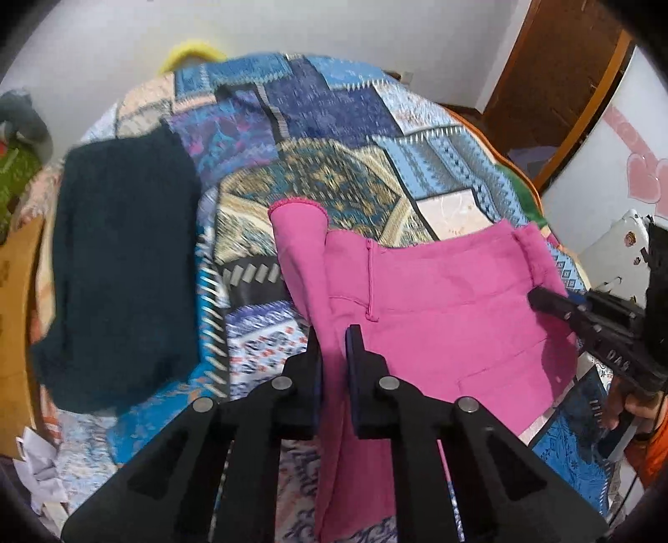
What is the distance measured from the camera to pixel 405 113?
378 millimetres

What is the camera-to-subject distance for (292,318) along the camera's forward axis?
17.7 centimetres

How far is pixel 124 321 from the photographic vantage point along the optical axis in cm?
15.9

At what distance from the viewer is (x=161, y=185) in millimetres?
213

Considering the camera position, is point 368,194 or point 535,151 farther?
point 535,151

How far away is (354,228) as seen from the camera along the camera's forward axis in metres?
0.233

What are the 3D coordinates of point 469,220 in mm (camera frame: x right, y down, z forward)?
(172, -63, 293)

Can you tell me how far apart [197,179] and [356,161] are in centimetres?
19.8

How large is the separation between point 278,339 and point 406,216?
0.212 m

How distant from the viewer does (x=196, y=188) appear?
0.805 ft

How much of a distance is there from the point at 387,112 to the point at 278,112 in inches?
7.43

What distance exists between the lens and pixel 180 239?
0.192 metres

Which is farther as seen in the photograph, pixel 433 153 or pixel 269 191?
pixel 433 153

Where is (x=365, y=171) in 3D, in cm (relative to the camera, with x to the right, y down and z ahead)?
(3.8, -12.2, 30.4)

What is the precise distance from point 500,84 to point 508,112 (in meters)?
0.257

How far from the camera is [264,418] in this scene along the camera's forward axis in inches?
2.42

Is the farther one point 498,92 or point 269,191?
point 498,92

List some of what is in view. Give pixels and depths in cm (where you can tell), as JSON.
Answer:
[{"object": "wooden door", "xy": [555, 75]}, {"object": "patterned bedspread", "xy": [334, 125], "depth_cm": 38.1}, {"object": "dark teal folded garment", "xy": [121, 259], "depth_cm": 17.8}, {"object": "pink pants", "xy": [439, 301], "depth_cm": 17.5}]
